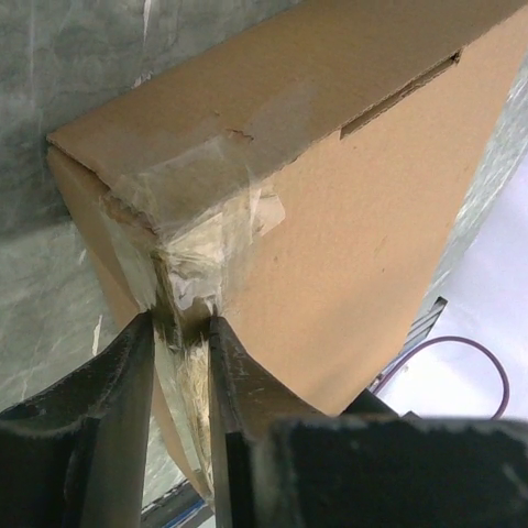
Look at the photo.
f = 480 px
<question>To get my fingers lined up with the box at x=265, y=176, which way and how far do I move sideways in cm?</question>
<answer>2.2 centimetres to the right.</answer>
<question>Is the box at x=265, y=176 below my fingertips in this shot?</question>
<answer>No.</answer>
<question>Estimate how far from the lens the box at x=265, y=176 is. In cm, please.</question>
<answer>11.8 centimetres.</answer>
